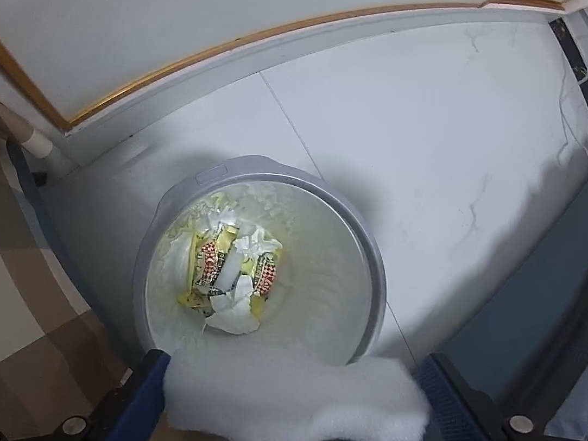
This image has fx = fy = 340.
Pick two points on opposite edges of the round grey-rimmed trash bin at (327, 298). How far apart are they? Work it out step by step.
Physical size ~ 19.8 cm
Opposite edges: (139, 249), (383, 266)
Size in pixels = sqrt((383 - 139)**2 + (266 - 249)**2) = 245 px
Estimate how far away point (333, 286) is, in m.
0.341
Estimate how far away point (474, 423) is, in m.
0.071
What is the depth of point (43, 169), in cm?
31.2
